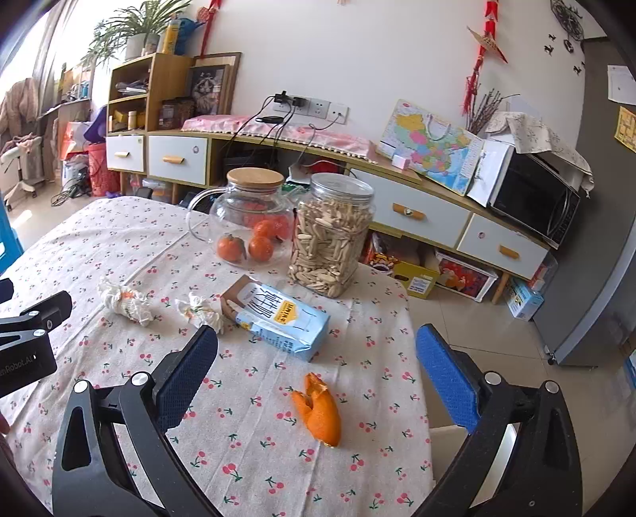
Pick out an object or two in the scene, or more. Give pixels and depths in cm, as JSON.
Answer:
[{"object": "seed jar", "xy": [330, 234], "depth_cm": 30.0}, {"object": "orange peel", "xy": [318, 409], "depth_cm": 18.4}]

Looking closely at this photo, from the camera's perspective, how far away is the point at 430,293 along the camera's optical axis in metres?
0.922

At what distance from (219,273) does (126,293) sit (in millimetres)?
138

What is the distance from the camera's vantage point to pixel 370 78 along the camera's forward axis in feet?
2.643

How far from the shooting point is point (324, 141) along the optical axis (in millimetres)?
779

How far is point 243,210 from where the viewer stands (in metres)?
0.318

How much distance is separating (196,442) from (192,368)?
0.464ft

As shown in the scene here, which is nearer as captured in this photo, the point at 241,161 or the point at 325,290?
the point at 325,290

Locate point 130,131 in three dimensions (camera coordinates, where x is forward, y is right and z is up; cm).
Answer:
(83.3, -94.5, 64.6)

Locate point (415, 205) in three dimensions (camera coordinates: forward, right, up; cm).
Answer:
(78.9, 33.9, 19.0)

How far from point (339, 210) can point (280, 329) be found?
0.149 meters

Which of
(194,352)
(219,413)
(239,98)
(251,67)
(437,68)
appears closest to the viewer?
(194,352)

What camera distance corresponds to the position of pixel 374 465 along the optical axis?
0.160 m

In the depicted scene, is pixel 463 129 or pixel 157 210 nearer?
pixel 157 210

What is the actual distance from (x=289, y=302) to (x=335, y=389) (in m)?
0.107

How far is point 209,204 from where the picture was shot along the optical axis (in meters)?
0.966

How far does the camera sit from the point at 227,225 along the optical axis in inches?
12.93

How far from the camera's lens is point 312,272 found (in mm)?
330
